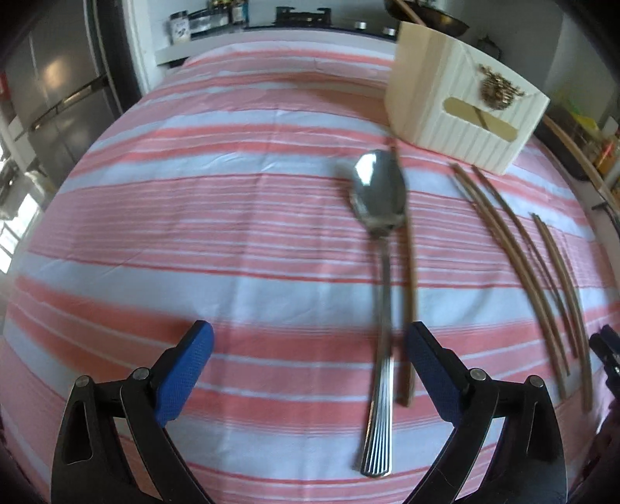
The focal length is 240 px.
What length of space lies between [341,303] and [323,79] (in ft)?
1.095

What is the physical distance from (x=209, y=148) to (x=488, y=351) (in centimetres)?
26.7

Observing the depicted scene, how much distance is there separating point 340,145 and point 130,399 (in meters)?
0.221

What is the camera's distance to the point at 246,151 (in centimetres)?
18.4

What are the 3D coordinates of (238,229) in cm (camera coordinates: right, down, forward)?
(-4.4, -1.7, 14.5)

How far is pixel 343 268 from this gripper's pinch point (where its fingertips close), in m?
0.035

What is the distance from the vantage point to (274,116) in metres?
0.217

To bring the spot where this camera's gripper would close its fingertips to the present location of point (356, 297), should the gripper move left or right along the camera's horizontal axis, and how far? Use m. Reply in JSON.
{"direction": "right", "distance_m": 0.026}

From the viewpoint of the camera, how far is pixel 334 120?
0.715 ft

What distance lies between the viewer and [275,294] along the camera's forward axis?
0.125 meters

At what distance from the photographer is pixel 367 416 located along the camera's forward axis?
0.095 metres

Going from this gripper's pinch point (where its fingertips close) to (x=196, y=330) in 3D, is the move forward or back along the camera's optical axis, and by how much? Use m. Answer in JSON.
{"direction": "back", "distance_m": 0.034}

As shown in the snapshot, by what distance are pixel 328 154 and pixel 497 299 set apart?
0.173 meters

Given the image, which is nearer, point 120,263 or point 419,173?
point 120,263

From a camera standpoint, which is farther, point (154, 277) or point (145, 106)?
point (145, 106)

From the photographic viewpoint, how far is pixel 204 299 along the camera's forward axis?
121mm

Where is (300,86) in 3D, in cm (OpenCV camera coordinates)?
(-1.0, -23.3, 26.7)

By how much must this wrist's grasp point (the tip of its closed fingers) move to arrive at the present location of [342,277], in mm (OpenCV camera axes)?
(19, -23, 2)

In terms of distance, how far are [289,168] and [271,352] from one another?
0.433ft

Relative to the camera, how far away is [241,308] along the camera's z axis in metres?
0.120

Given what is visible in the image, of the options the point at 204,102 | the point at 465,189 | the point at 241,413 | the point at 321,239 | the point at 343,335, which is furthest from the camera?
the point at 204,102

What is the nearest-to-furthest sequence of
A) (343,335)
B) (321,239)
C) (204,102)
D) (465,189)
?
(343,335), (321,239), (465,189), (204,102)

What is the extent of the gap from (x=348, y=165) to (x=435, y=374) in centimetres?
16.0

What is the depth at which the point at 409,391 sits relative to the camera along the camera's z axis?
0.332 feet

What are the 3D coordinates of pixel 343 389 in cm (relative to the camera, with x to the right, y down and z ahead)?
(1.7, 6.4, 10.2)

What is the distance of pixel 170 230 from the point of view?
0.142m

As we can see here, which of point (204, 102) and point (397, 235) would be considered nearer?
point (397, 235)
